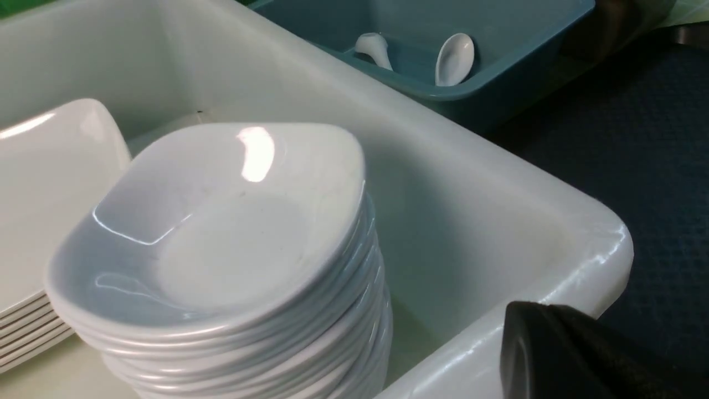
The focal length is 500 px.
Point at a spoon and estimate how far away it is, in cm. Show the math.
Location: (456, 54)
Endpoints: (437, 56), (472, 64)
Size in pixels = sqrt((472 - 437)^2 + (64 - 56)^2) = 36 px
Real size ≈ 4.0 cm
Depth = focal length * real size / size in pixels = 500 * 4.0 / 36 = 55.6 cm
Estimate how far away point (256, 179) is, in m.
0.246
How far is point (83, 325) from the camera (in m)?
0.176
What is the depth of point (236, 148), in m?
0.250
